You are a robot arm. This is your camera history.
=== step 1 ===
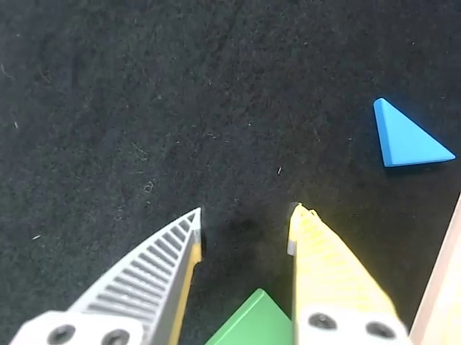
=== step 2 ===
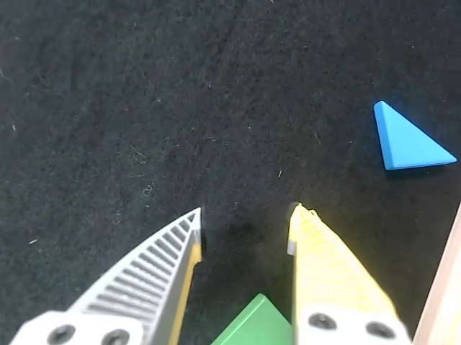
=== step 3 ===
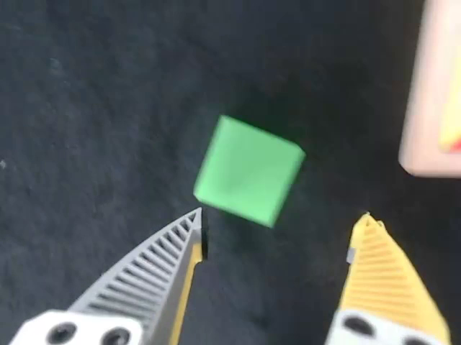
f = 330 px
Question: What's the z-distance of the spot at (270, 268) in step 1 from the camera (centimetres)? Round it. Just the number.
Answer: 16

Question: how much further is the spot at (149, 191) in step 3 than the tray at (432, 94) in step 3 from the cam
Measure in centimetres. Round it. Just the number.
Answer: 2

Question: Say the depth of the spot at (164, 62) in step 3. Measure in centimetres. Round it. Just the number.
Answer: 13

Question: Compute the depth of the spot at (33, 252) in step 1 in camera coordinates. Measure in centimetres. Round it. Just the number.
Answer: 15

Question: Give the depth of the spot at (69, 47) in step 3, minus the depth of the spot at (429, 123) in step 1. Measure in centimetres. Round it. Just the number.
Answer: -4

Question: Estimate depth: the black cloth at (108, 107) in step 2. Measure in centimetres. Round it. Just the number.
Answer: 16

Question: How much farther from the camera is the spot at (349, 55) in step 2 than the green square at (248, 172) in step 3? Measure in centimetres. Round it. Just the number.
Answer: 3

